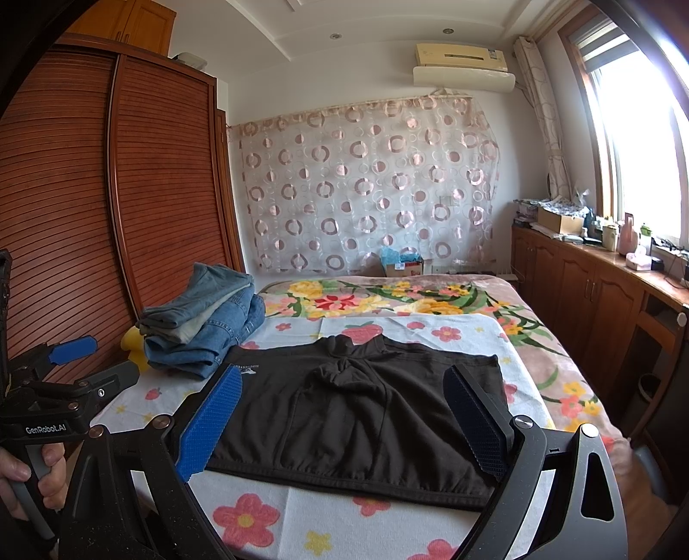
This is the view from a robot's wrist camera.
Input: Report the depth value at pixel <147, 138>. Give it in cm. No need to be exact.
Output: About 81 cm
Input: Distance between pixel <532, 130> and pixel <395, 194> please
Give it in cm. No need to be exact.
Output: About 146 cm
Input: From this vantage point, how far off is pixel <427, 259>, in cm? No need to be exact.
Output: About 215 cm
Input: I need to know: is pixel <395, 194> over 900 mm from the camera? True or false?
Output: True
